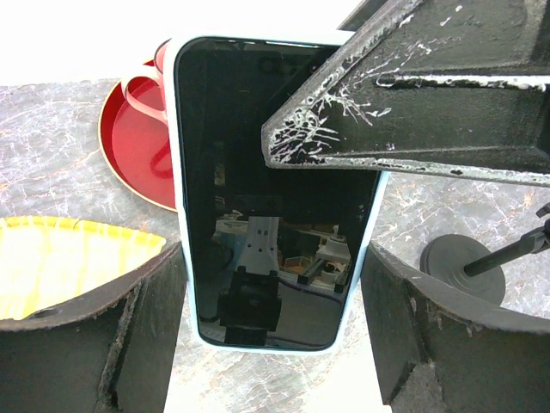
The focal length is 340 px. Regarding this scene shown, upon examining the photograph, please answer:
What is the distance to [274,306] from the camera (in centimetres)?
15.3

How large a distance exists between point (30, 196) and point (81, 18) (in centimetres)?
25.8

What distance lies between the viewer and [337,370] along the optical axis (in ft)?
1.22

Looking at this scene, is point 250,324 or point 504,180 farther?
point 250,324

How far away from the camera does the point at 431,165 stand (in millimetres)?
91

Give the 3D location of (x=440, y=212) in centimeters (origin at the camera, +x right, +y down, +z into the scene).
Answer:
(23.4, 0.8, 49.0)

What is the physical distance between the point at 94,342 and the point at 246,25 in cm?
9.0

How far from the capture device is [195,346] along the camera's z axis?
36.2cm

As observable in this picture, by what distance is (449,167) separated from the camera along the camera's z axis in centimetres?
8.9

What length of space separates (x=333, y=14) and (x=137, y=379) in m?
0.62

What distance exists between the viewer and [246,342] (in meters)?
0.17

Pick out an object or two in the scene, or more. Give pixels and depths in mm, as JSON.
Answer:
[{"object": "phone", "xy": [233, 172], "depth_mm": 119}, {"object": "red tray", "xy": [138, 146], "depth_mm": 465}]

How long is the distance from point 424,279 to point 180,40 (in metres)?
0.10

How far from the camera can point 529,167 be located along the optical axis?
0.278 ft

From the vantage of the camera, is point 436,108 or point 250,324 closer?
point 436,108

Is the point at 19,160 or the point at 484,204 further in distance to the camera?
the point at 484,204

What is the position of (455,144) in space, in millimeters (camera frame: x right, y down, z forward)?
(48, -17, 91)

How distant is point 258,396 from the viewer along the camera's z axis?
34.9cm
